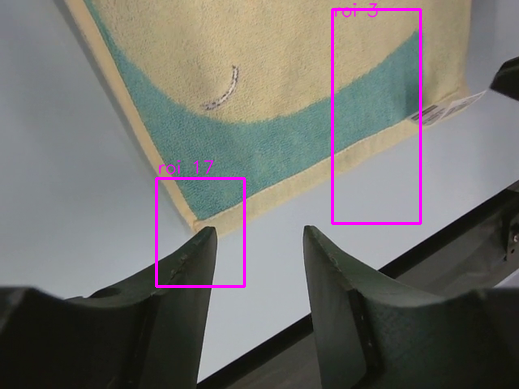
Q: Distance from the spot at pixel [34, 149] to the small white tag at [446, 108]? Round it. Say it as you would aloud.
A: Eleven inches.
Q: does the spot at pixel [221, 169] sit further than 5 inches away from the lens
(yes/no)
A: Yes.
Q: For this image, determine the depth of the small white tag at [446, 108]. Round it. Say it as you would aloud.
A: Ten inches.
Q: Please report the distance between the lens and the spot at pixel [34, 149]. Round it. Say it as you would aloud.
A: Six inches.
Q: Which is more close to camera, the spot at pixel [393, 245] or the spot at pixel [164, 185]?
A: The spot at pixel [164, 185].
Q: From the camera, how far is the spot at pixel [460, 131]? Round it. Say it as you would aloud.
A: Eleven inches.
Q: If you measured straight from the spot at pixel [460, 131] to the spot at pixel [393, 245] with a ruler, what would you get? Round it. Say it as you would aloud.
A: Four inches.
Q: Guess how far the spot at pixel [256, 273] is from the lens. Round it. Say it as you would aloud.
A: Nine inches.
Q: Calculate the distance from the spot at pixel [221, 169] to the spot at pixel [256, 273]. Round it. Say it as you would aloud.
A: Three inches.
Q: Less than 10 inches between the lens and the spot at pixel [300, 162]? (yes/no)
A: Yes.
